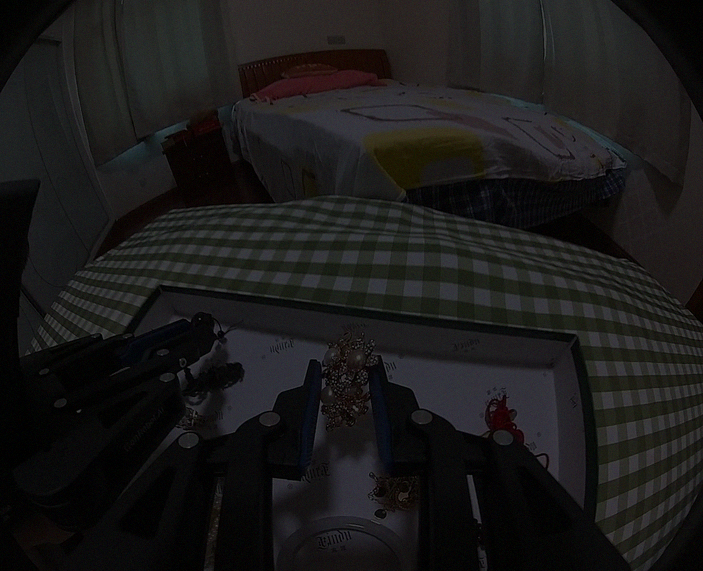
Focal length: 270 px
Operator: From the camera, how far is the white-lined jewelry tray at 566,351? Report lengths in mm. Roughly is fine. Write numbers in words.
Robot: One hundred thirty millimetres
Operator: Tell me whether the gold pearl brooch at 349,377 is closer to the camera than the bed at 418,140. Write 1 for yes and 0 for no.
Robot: 1
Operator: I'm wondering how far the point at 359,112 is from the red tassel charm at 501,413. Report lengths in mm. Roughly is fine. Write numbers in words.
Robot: Five hundred eighty millimetres
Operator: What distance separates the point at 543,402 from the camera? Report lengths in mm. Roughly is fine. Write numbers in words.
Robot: One hundred thirty-two millimetres
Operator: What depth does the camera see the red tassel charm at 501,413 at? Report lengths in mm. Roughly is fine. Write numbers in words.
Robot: One hundred twenty-seven millimetres
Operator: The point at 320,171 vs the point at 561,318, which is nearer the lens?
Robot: The point at 561,318
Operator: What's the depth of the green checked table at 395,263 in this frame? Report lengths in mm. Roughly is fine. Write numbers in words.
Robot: Two hundred twenty-two millimetres
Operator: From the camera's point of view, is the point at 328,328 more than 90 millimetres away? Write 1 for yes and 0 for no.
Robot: 1
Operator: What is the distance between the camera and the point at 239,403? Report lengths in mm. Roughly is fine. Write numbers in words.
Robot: One hundred fifty-nine millimetres
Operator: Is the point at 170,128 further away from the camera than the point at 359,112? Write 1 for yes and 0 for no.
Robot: 1
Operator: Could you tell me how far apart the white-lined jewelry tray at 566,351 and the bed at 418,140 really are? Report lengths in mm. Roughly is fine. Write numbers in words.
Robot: Three hundred twenty-seven millimetres
